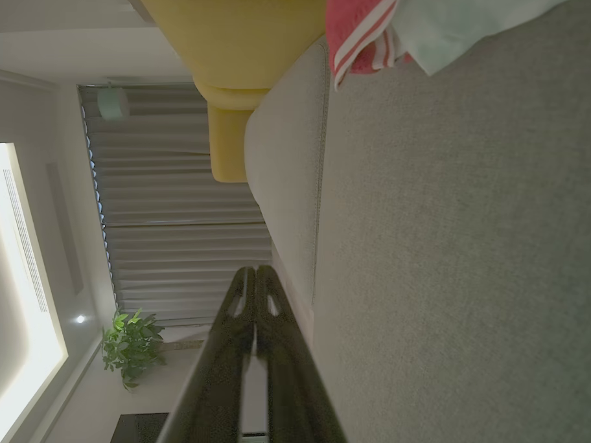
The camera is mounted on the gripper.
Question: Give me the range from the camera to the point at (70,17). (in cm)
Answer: roughly 148.8 centimeters

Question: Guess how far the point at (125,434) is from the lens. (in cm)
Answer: roughly 241.4 centimeters

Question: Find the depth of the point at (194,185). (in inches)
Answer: roughly 144.4 inches

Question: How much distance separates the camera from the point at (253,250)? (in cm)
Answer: roughly 400.2 centimeters

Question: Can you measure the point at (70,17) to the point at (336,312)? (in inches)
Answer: roughly 77.2 inches

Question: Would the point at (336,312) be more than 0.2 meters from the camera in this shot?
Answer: yes

